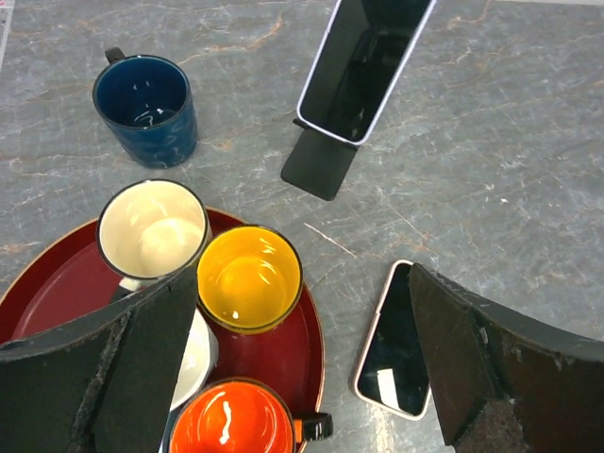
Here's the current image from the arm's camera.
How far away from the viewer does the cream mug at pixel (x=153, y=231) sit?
36.5cm
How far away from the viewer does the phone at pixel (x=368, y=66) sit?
32.9cm
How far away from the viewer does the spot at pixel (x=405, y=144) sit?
47.1cm
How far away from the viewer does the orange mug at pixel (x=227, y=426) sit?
26.9cm
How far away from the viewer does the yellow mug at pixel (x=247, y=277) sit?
37.8cm
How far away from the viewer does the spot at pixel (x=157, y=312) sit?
10.9cm
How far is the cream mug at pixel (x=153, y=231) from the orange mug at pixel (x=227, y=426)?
19.5cm
